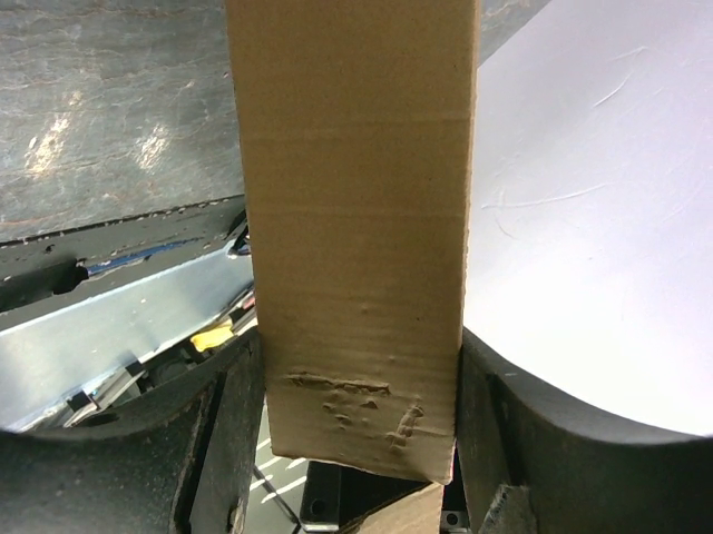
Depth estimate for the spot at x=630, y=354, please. About 74.8 centimetres
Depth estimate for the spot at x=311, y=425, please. About 12.2 centimetres
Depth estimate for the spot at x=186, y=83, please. About 22.8 centimetres
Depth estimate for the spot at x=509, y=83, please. About 69.7 centimetres
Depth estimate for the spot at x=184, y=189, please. About 33.7 centimetres
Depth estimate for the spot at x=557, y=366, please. About 79.9 centimetres
